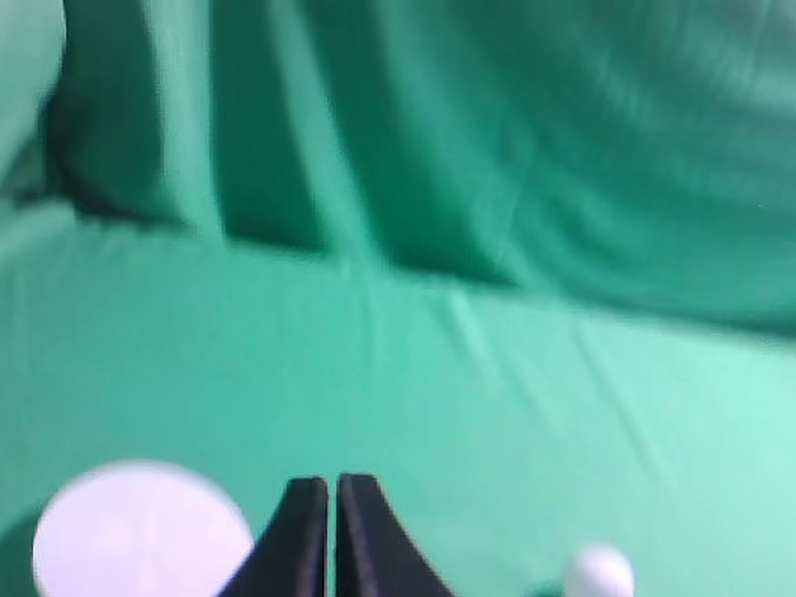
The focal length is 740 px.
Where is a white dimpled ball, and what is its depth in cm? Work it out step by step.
Location: (600, 581)
Edges: (564, 584), (633, 584)
Span in pixels = 633 − 564 = 69 px
Real span ≈ 3.8 cm
Distance = focal length × real span ÷ span in pixels = 740 × 3.8 ÷ 69 = 40.8 cm
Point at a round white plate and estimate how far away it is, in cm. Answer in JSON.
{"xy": [140, 541], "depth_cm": 40.7}
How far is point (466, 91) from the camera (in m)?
0.68
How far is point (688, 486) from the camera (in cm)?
56.3
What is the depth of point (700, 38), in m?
0.64
